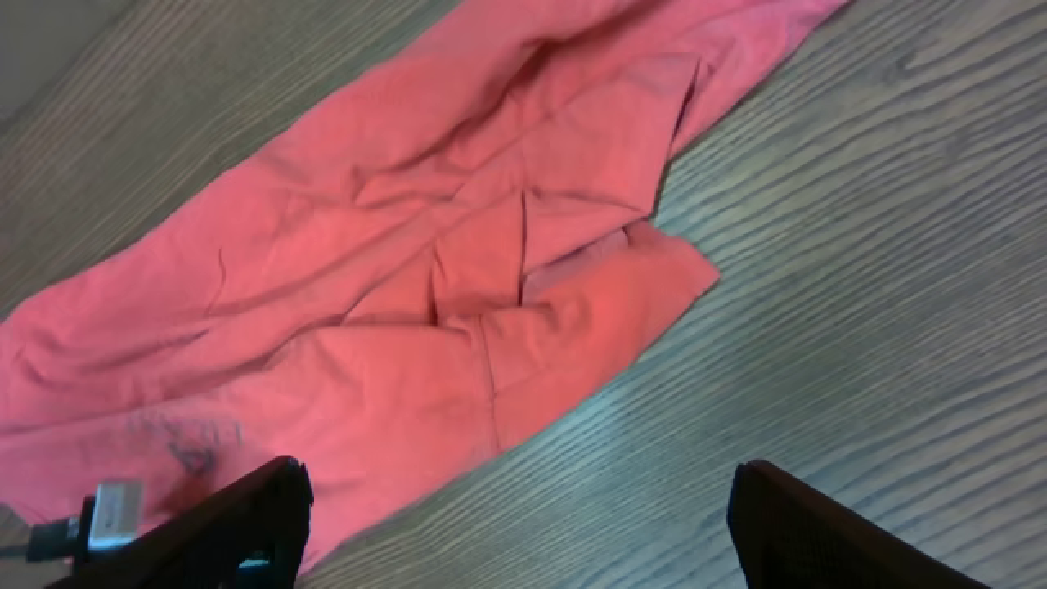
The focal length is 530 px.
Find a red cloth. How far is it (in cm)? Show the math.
Pixel: (416, 277)
Edges: (321, 103), (542, 428)
Size in the image = sqrt((542 - 321)**2 + (428 - 103)**2) = 393 px
True size ~ 26.1 cm
Depth = focal length * true size / size in the image = 530 * 26.1 / 393 = 35.2 cm
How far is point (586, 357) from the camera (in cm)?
31.5
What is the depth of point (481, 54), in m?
0.327
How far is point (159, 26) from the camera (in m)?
0.418
